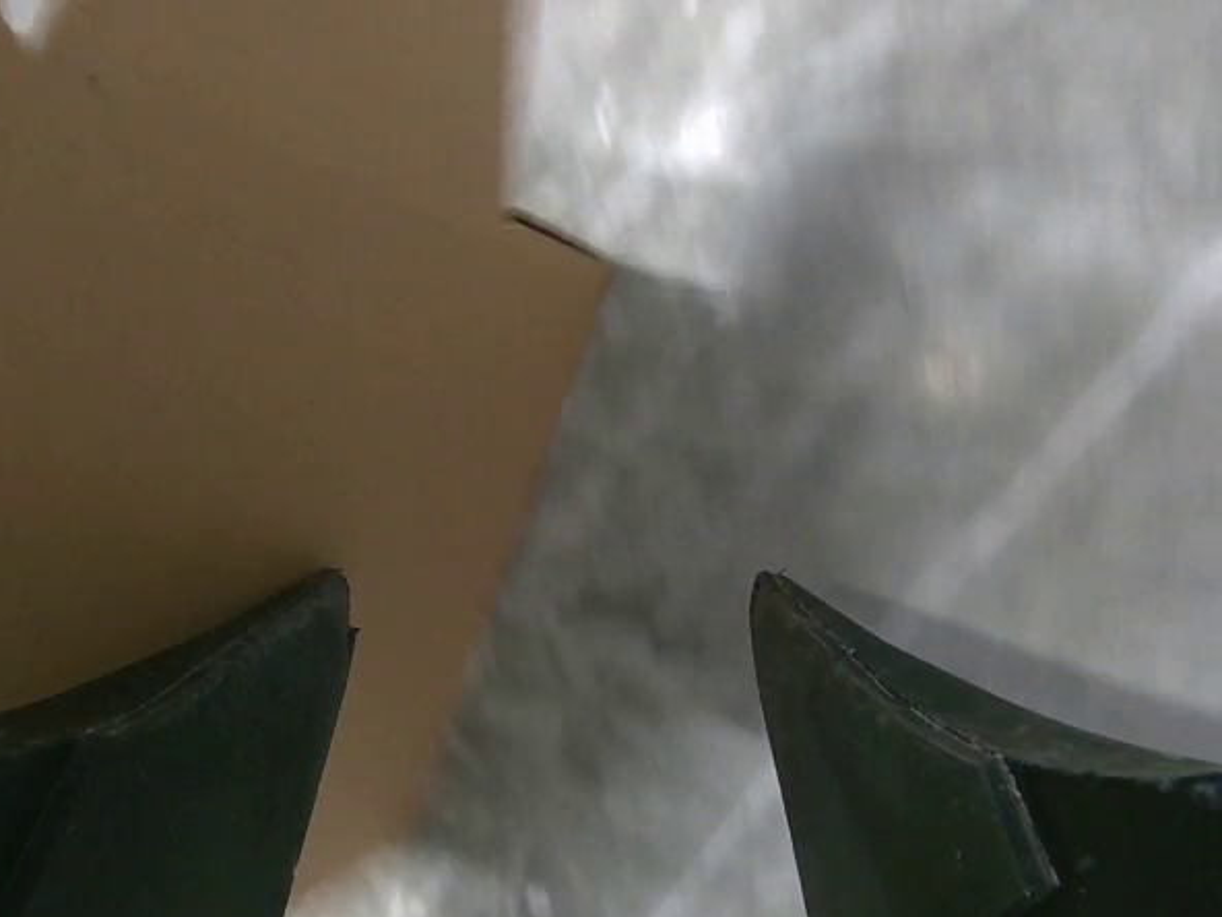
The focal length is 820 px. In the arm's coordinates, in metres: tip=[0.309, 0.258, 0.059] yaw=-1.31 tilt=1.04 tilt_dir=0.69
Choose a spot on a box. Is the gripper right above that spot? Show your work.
Box: pixel (238, 335)
Going straight down, the gripper lands at: (676, 575)
Error right in the image: about -0.016 m
Error up in the image: about 0.040 m
Image right, in the arm's axes = (cos(yaw), sin(yaw)) = (cos(-1.31), sin(-1.31)) = (0.258, -0.966)
Image up, in the arm's axes = (-sin(yaw), cos(yaw)) = (0.966, 0.258)
Move = error right * image right + error up * image up = -0.016 * (0.258, -0.966) + 0.040 * (0.966, 0.258) = (0.035, 0.026) m
Target = tip + move = (0.309, 0.258) + (0.035, 0.026) = (0.344, 0.284) m
Length of the move = sqrt(0.035^2 + 0.026^2) = 0.044 m
Lined up (within 0.02 m)? 0.044 >= 0.02, so no
